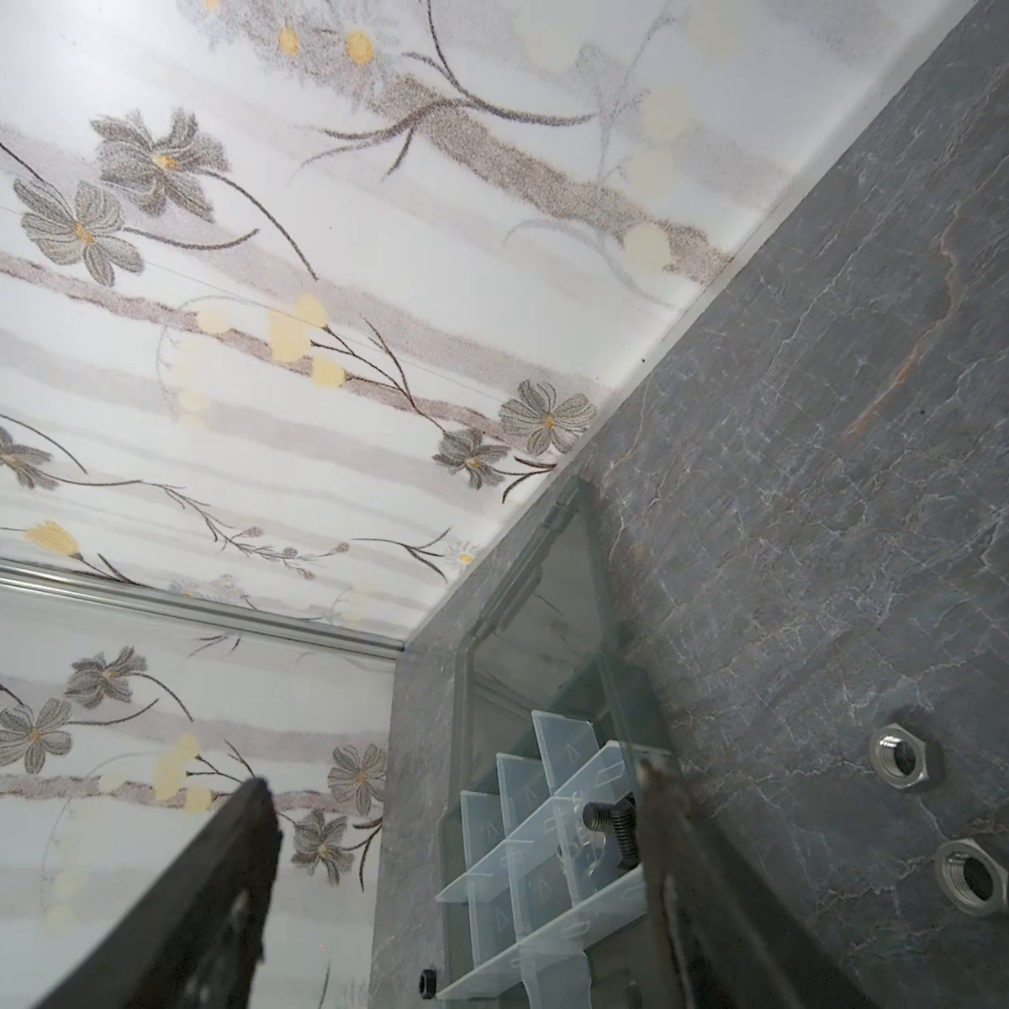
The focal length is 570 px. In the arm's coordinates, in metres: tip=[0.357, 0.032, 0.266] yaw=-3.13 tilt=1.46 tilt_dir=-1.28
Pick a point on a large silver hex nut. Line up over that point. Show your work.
Large silver hex nut: pixel (974, 880)
Where the gripper would land: right of the image
Offset right in the image ≈ -0.064 m
Offset up in the image ≈ 0.025 m
Image right, in the arm's axes = (cos(yaw), sin(yaw)) = (cos(-3.13), sin(-3.13)) = (-1.000, -0.012)
Image up, in the arm's axes = (-sin(yaw), cos(yaw)) = (0.012, -1.000)
Move = offset right × image right + offset up × image up = -0.064 × (-1.000, -0.012) + 0.025 × (0.012, -1.000) = (0.064, -0.024) m
Target = tip + move = (0.357, 0.032) + (0.064, -0.024) = (0.421, 0.008) m
Length of the move = √(0.064² + (-0.024)²) = 0.068 m
Lined up before the move (within 0.02 m)? 0.068 ≥ 0.02, so no
